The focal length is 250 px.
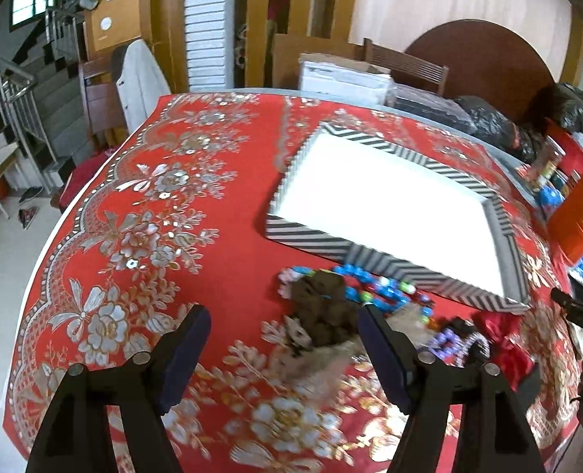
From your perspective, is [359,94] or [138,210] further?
[359,94]

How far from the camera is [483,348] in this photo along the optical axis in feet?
0.58

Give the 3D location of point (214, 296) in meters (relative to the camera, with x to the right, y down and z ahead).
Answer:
(-0.067, 0.053, 0.205)

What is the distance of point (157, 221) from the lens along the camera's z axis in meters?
0.25

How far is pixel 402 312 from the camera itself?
0.17 meters

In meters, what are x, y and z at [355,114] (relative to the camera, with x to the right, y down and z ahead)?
(0.142, -0.272, 0.490)

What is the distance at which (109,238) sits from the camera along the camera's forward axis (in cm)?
23.0

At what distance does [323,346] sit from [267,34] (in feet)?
3.61

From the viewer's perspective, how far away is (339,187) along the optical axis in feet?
1.01

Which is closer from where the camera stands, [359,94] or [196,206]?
[196,206]

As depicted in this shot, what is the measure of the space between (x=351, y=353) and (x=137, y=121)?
1.11m

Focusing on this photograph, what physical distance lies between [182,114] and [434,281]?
520 millimetres

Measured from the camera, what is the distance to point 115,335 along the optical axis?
166mm

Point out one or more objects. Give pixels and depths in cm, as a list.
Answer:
- beads [381, 289]: 20.9 cm
- tray [486, 299]: 19.6 cm
- tabletop [212, 142]: 36.3 cm

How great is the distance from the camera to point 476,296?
0.654ft

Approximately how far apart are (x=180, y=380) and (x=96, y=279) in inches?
8.17

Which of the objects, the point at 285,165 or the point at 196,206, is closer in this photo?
the point at 196,206

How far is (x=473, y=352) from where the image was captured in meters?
0.18
